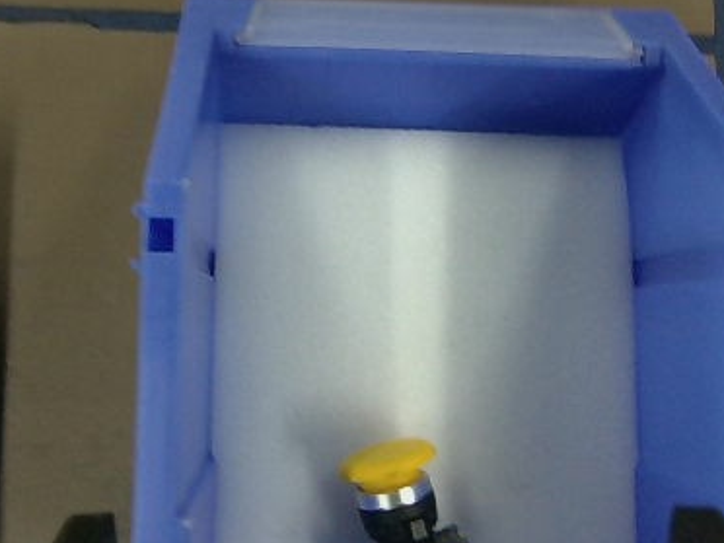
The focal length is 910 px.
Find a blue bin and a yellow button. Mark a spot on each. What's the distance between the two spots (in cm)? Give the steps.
Blue bin: pixel (721, 220), depth ≈ 31.1 cm
Yellow button: pixel (384, 468), depth ≈ 33.5 cm
Offset across the image ≈ 14.6 cm
Depth offset = 33.5 - 31.1 = 2.4 cm
Straight-line distance = √(offset across the image² + depth offset²) = √(14.6² + 2.4²) = 14.8 cm
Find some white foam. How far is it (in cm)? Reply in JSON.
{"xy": [423, 283], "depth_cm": 37.7}
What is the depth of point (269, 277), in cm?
37.4
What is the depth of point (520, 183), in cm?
38.5
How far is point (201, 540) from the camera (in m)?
0.307
